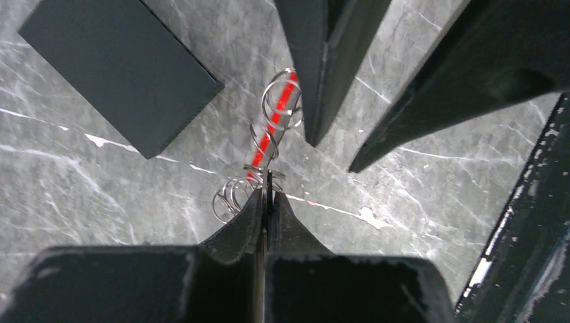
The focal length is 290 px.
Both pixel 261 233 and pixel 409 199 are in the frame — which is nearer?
pixel 261 233

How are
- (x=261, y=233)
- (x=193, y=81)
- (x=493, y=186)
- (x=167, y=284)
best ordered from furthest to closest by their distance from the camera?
(x=493, y=186), (x=193, y=81), (x=261, y=233), (x=167, y=284)

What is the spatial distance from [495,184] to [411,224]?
90 millimetres

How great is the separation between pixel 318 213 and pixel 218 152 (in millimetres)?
121

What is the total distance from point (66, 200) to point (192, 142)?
0.161 metres

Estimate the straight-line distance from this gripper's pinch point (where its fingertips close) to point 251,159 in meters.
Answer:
0.149

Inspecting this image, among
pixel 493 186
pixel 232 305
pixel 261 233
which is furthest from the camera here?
pixel 493 186

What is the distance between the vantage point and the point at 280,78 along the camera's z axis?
0.276 meters

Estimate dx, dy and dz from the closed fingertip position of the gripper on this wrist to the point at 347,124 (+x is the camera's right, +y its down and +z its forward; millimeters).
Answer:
(67, -55, 132)

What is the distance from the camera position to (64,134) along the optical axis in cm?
30.1

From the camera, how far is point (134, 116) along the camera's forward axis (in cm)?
26.7

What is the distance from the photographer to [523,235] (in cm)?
29.3

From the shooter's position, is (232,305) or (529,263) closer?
(232,305)

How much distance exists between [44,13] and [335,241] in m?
0.345

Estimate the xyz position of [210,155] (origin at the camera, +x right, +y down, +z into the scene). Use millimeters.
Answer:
(-75, -8, 296)

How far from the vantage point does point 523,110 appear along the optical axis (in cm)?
26.9

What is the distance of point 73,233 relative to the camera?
325 millimetres

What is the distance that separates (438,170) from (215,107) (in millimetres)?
229

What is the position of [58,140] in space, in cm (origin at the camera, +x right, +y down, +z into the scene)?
(-23.8, -2.4, 30.3)

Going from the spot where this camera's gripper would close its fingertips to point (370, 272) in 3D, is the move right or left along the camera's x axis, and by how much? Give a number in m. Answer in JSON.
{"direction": "right", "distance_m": 0.016}

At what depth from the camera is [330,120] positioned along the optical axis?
0.113 metres

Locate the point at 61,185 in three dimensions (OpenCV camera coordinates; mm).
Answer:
(-243, 24, 313)

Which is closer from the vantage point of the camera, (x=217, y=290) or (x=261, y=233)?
(x=217, y=290)

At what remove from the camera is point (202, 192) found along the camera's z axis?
305 mm

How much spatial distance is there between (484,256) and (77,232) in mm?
445

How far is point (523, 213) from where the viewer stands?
0.947 ft

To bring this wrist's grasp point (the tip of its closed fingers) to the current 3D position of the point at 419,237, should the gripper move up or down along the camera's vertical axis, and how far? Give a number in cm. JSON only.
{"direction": "down", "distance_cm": 6.0}
